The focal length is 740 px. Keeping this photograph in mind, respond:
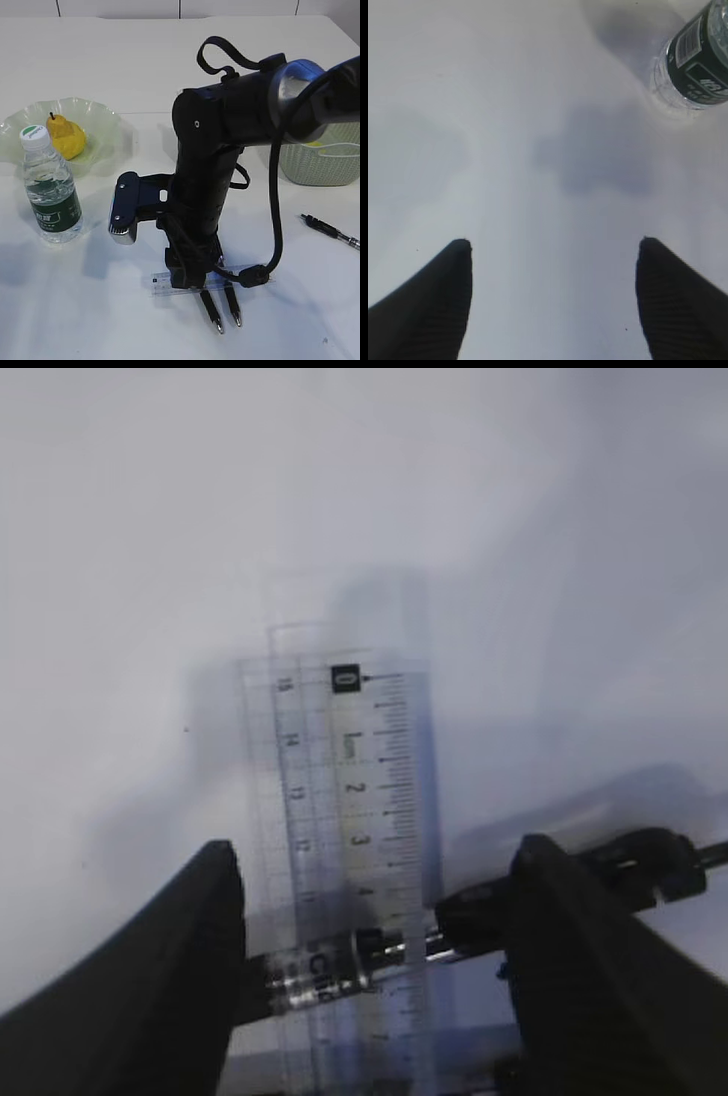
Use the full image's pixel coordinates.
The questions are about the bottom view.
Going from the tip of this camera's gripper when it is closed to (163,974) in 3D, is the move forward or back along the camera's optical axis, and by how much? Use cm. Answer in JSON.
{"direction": "back", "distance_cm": 4.1}

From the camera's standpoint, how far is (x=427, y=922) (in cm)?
14.6

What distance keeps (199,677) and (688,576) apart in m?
0.09

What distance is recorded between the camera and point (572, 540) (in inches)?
5.33

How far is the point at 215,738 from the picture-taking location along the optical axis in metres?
0.15

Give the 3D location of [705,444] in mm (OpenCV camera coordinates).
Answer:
(61, -51, 131)

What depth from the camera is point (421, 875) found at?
147mm

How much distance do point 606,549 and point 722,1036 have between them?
92 millimetres

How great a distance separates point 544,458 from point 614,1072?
101 millimetres

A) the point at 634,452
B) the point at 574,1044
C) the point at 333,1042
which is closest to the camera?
the point at 574,1044

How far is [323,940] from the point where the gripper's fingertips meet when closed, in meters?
0.03

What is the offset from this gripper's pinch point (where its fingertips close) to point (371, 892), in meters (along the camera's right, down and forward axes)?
(0.001, 0.010, 0.024)

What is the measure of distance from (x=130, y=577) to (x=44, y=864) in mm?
61

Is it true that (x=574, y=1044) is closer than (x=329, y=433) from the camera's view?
Yes

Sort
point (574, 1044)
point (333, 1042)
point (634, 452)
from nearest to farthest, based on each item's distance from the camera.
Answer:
point (574, 1044) → point (634, 452) → point (333, 1042)

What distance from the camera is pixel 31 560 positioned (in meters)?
0.14

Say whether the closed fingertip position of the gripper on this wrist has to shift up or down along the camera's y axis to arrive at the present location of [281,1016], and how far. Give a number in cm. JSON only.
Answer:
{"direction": "down", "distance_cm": 3.5}

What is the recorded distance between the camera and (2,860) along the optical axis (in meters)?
0.15

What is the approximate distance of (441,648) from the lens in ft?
0.46

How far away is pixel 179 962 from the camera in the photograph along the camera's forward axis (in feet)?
0.28

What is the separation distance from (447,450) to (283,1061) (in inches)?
5.01

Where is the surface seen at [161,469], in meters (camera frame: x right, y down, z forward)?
(-0.037, -0.048, 0.135)

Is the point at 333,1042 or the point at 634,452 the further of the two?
the point at 333,1042

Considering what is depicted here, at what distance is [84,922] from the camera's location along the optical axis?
0.15 m

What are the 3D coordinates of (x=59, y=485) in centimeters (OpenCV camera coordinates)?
(-5.5, -4.5, 13.6)

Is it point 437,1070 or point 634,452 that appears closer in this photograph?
point 634,452
